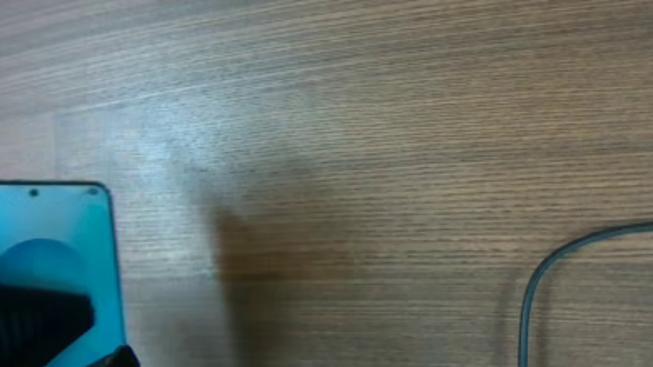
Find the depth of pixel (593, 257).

around 9.5 inches

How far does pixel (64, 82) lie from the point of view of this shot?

around 14.2 inches

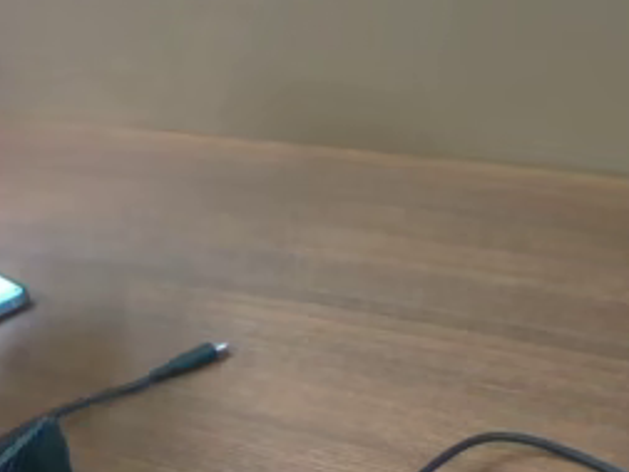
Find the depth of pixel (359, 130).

around 27.9 inches

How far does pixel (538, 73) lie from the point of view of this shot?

around 23.9 inches

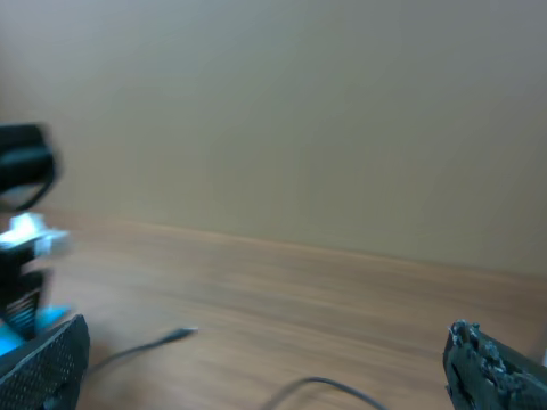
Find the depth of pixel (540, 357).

around 15.4 inches

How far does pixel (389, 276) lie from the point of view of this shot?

around 22.4 inches

